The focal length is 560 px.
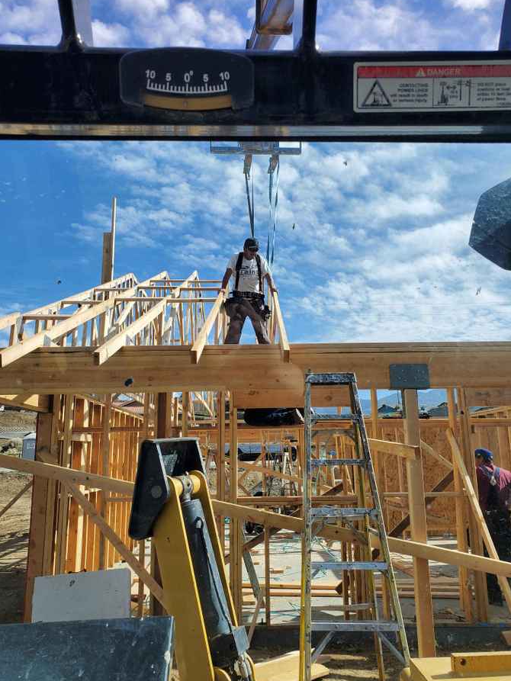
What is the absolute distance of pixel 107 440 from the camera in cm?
829

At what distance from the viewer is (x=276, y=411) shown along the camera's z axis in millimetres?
8244

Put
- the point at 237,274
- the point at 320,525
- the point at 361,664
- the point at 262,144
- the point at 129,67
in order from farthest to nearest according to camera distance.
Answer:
the point at 237,274
the point at 361,664
the point at 320,525
the point at 262,144
the point at 129,67

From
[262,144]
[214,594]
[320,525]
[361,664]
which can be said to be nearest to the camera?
[214,594]

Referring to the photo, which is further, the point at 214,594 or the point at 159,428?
the point at 159,428

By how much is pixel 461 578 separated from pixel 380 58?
306 inches

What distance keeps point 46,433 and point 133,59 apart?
271 inches

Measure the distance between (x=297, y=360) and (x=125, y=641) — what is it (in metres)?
4.07

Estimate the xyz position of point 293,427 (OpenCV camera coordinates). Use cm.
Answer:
(61, 140, 906)

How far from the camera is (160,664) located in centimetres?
146

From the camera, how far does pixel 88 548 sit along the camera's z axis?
977 centimetres

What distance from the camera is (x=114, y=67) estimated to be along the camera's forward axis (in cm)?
169

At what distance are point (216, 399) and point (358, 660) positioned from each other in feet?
15.3

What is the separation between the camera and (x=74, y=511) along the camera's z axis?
872 cm

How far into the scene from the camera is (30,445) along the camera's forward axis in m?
30.1

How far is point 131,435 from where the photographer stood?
481 inches

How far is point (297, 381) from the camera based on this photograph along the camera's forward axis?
5597mm

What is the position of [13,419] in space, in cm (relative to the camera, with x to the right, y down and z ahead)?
(-2016, 661, 4662)

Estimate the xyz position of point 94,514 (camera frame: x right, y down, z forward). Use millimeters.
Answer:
(-1553, 1674, 5411)

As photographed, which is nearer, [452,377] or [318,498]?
[452,377]

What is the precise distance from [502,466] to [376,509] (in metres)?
10.0

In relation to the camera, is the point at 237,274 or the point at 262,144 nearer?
the point at 262,144

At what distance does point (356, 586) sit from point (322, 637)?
0.80 m
